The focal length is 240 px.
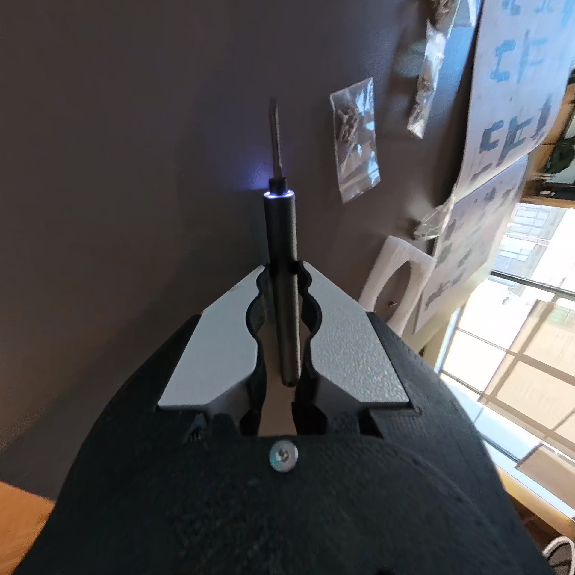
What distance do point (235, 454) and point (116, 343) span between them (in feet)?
0.318

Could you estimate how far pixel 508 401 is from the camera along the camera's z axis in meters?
3.969

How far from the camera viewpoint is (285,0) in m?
0.104

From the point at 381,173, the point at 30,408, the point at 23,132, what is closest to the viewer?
the point at 23,132

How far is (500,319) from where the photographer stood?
11.538ft

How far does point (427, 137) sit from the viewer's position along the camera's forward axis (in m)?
0.209

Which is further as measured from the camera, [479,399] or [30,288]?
[479,399]

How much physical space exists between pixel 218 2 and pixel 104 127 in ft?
0.210

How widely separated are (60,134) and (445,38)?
0.785ft

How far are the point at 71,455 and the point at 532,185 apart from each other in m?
6.639

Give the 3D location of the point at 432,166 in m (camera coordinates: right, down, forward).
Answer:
(0.140, -0.116, 0.232)

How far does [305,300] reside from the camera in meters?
0.106

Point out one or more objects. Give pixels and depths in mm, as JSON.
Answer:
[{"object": "dark lit-tipped screwdriver", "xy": [281, 273], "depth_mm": 139}, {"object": "dark table", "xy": [124, 155], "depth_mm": 91}]

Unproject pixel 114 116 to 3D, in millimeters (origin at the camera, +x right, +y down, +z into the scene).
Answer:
(-61, -61, 86)

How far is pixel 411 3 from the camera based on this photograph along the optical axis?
5.69 inches

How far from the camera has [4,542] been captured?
5.70 inches

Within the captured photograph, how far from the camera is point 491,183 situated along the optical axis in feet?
1.112

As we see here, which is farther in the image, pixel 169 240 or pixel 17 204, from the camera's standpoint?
pixel 169 240
